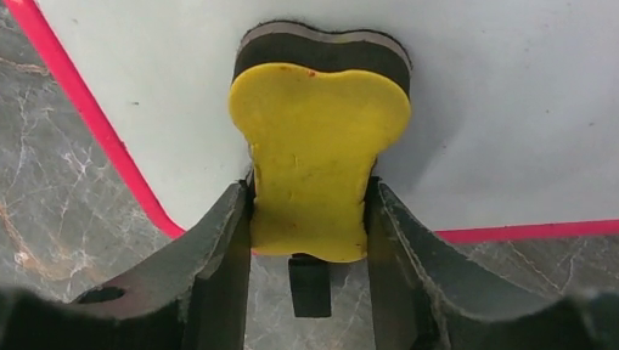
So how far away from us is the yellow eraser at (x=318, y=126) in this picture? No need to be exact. Depth: 5 inches.
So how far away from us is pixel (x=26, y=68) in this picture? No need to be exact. Depth: 9 inches.
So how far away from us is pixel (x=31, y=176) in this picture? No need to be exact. Depth: 9 inches.
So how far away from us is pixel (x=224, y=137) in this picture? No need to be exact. Depth: 6 inches.
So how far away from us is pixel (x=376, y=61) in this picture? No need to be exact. Depth: 4 inches.
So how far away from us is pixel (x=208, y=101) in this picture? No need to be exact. Depth: 5 inches.
